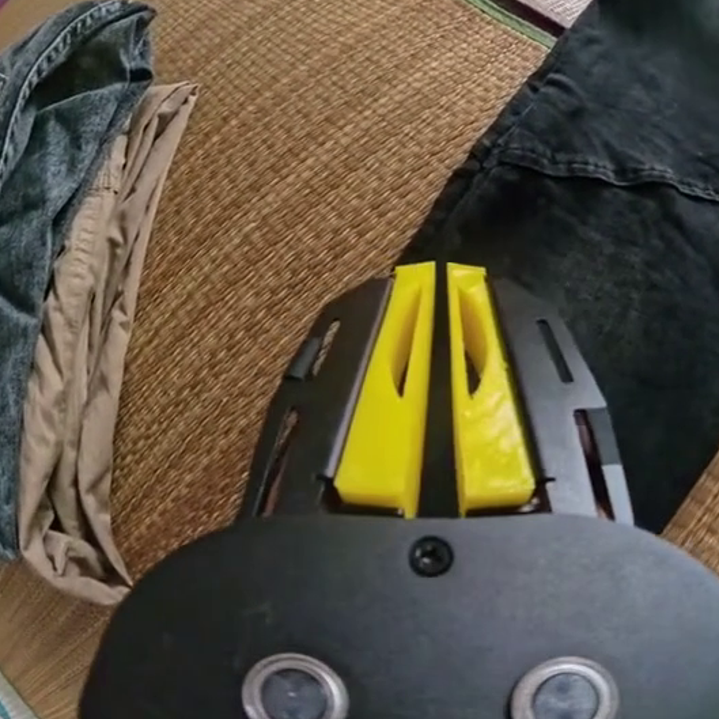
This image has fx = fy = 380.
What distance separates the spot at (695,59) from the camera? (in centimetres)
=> 20.5 centimetres.
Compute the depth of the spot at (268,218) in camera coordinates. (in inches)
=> 10.8 inches.
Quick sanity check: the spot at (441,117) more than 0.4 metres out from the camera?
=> No.
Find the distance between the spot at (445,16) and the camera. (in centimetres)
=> 26.8 centimetres.
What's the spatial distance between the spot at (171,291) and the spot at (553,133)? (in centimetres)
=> 32.2 centimetres.
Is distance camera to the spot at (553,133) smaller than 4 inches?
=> No.
